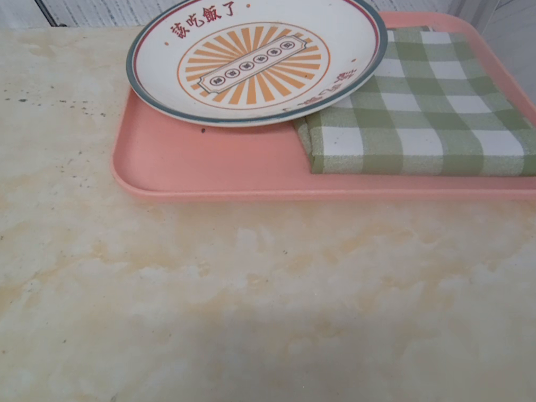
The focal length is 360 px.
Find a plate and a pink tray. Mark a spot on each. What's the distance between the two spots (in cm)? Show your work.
Plate: at (252, 54), depth ≈ 29.0 cm
Pink tray: at (174, 163), depth ≈ 23.7 cm
Offset in the image plane ≈ 10.4 cm
Depth offset = 29.0 - 23.7 = 5.3 cm
Straight-line distance = sqrt(offset in the image plane^2 + depth offset^2) = sqrt(10.4^2 + 5.3^2) = 11.7 cm
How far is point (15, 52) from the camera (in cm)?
32.1
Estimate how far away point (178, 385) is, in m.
0.163
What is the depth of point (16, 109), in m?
0.274
